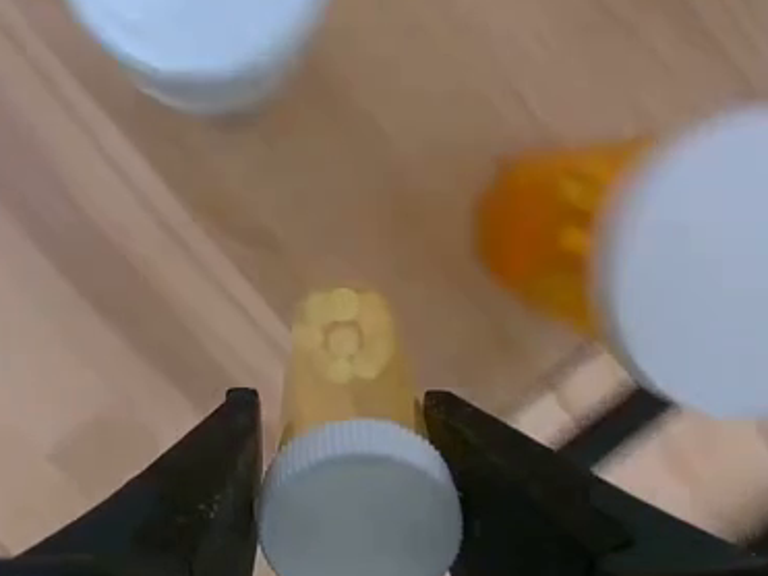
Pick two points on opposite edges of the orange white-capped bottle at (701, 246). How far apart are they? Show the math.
True size ~ 4.1 cm
Opposite edges: (675, 133), (740, 416)
Size in pixels = sqrt((740 - 675)**2 + (416 - 133)**2) = 290 px
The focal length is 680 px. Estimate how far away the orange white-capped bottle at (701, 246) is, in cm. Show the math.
Distance = focal length * true size / size in pixels = 680 * 4.1 / 290 = 9.6 cm
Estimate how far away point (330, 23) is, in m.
0.144
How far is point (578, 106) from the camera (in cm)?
15.2
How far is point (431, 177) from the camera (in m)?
0.152
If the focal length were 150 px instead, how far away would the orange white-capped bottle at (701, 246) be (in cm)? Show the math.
Distance = focal length * true size / size in pixels = 150 * 4.1 / 290 = 2.1 cm
